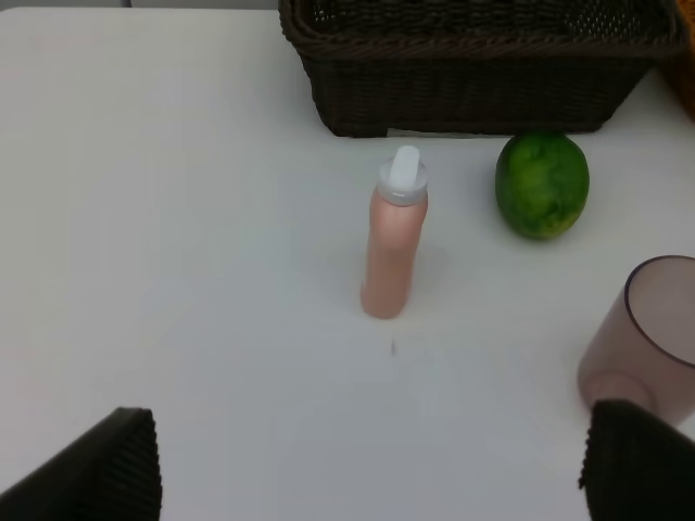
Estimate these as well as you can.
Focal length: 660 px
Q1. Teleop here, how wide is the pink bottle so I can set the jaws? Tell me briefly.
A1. Around 0.029 m across.

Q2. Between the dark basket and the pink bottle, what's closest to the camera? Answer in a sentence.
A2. The nearer one is the pink bottle.

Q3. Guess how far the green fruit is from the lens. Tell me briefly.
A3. Approximately 0.442 m.

